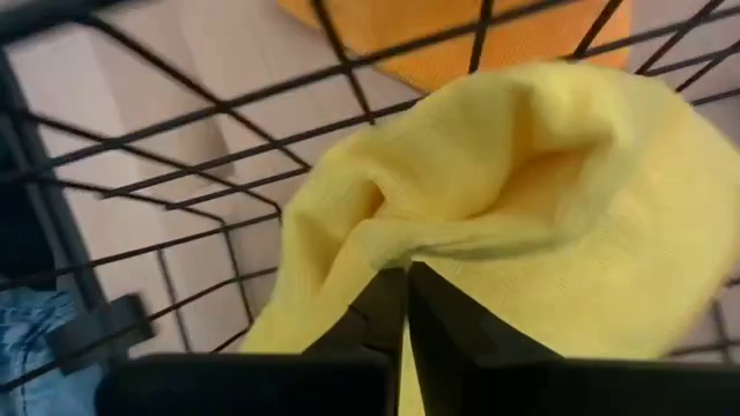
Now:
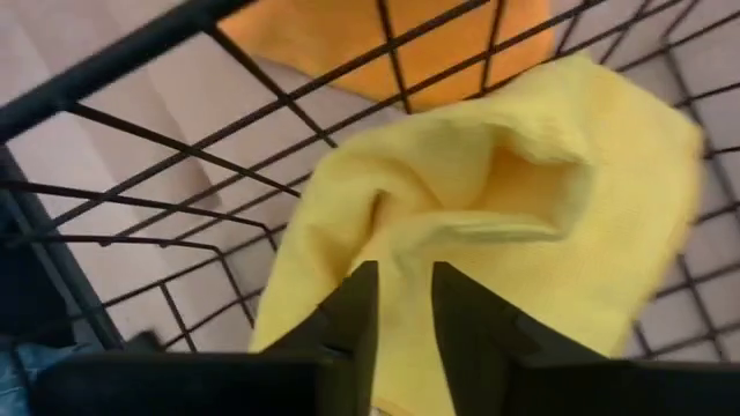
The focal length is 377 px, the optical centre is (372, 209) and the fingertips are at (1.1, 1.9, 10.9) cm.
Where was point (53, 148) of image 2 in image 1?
[64, 79]
